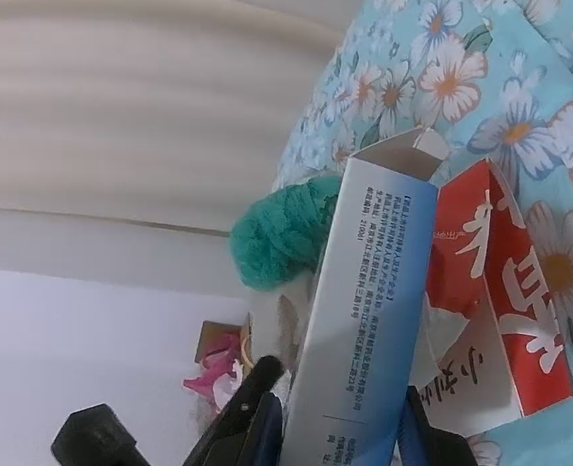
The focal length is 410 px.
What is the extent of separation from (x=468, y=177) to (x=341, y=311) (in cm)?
12.2

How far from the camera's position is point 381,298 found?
11.6cm

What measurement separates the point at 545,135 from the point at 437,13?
0.157 m

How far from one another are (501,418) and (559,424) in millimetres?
31

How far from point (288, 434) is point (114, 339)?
4.864 ft

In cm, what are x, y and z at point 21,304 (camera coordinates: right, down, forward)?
(-96.0, 20.8, 124.9)

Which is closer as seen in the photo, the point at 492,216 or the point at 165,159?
the point at 492,216

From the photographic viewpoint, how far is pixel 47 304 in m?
1.268

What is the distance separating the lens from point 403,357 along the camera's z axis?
4.30 inches

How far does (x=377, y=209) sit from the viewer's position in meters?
0.129

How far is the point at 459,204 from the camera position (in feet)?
0.632

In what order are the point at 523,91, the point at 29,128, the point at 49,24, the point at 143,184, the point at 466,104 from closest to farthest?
the point at 523,91, the point at 466,104, the point at 49,24, the point at 29,128, the point at 143,184

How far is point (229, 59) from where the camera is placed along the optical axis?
111.3 centimetres

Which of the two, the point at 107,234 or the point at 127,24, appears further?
the point at 107,234

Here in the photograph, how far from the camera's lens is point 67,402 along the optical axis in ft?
4.564

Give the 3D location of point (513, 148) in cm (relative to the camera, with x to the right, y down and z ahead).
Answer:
(10.7, -4.5, 17.7)

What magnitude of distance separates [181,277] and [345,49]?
1.125 meters

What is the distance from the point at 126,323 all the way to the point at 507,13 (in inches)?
56.55

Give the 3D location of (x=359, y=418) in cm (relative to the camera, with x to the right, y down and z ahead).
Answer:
(1.9, 4.9, 10.1)

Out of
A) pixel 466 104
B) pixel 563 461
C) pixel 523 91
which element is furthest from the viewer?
pixel 466 104

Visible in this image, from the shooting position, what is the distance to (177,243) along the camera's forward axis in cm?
150.2

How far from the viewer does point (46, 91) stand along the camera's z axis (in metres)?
1.060

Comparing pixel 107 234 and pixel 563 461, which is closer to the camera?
pixel 563 461
